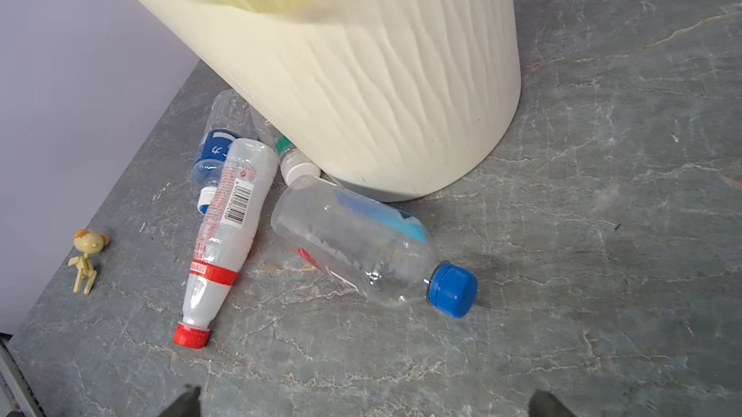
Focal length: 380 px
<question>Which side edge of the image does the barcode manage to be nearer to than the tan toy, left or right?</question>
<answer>right</answer>
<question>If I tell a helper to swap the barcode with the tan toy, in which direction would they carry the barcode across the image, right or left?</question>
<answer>left</answer>
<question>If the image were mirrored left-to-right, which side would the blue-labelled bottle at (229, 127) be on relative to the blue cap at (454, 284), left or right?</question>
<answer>right</answer>
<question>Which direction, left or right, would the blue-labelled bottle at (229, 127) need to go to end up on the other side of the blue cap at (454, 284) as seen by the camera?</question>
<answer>right</answer>
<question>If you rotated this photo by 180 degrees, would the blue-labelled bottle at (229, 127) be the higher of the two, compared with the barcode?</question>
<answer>no</answer>
